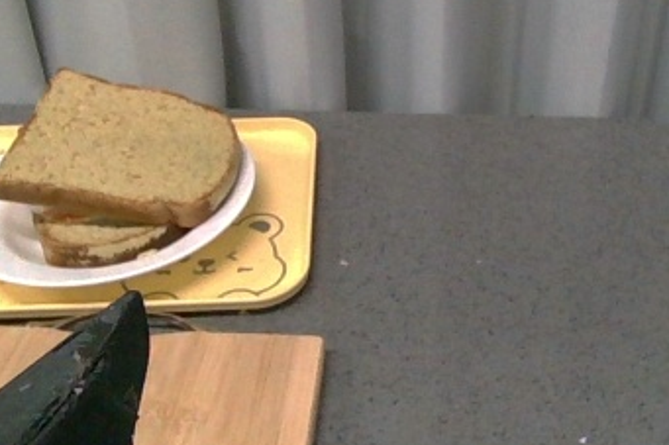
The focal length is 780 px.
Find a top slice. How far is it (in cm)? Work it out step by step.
Pixel: (120, 149)
Endpoints: (19, 131), (237, 174)
Apparent size = √((237 − 19)² + (174 − 131)²) = 222 px
True size ≈ 14.2 cm
Distance = focal length × true size ÷ apparent size = 780 × 14.2 ÷ 222 = 49.9 cm
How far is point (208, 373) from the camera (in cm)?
42.5
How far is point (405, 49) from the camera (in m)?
0.715
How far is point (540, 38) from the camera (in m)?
0.708
